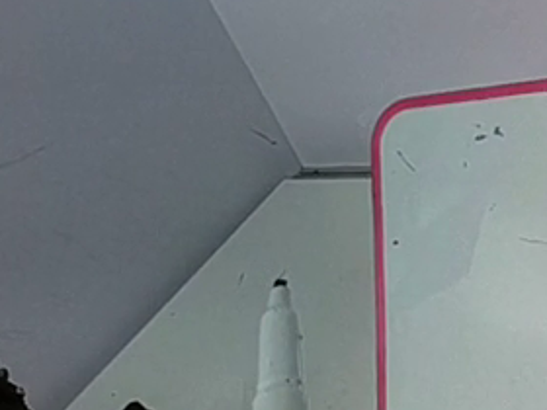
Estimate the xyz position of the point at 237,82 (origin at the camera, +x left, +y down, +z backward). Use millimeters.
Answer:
(53, -177, -966)

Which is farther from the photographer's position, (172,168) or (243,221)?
(243,221)

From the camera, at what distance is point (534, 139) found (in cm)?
29.0

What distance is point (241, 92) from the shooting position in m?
0.970

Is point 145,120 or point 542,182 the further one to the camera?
point 145,120

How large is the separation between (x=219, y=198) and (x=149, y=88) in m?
0.187

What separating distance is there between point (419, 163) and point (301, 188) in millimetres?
604

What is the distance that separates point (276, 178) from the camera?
1024 millimetres

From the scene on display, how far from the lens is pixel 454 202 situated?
0.323m

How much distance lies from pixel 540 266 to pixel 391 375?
107mm

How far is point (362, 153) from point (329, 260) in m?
0.232

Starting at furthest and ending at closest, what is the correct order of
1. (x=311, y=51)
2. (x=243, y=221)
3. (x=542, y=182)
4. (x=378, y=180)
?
(x=243, y=221) > (x=311, y=51) > (x=378, y=180) > (x=542, y=182)

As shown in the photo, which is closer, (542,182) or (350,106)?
(542,182)

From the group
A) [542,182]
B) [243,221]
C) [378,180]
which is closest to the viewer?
[542,182]

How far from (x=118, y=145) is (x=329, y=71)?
0.949 ft

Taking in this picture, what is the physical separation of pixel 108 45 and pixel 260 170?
0.301 m

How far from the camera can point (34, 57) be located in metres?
0.758

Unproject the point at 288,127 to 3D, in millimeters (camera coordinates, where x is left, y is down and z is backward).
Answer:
(-22, -116, -1006)

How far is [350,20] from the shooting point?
30.75 inches

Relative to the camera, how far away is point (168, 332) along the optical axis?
2.607ft

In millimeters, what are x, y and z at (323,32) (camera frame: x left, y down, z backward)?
(-62, -216, -823)

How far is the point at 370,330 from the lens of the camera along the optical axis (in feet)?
2.049

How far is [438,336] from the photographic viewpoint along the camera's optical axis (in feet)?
1.088
